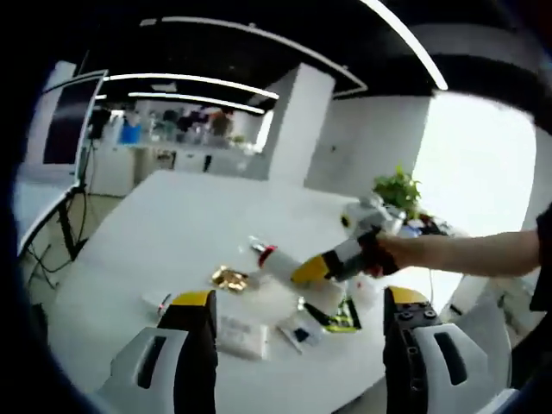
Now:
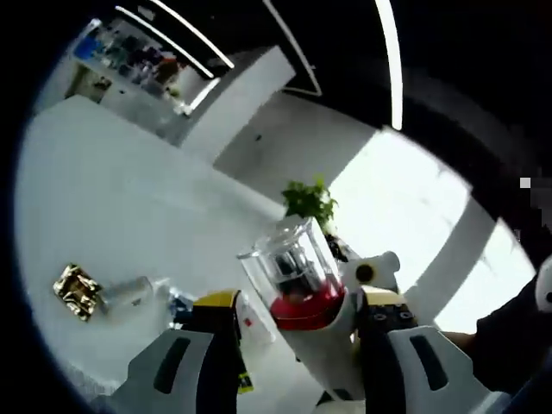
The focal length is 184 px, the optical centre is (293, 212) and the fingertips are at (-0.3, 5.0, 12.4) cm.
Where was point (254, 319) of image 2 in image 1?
[361, 282]
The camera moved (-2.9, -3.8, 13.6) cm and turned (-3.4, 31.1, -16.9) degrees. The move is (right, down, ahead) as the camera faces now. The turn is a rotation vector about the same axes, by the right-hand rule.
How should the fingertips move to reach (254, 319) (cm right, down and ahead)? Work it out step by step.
In image 1: (361, 282)
Lens distortion: too large to triangulate
Depth by eye ~ 26.6 cm
Right of the camera ~ -6.6 cm
Down from the camera ~ 18.0 cm
From the fingertips = (right, down, depth) - fingertips = (-6.6, 18.0, 26.6) - (-0.3, 5.0, 12.4) = (-6.3, 13.0, 14.2) cm
Is that point where the fingertips would close? no
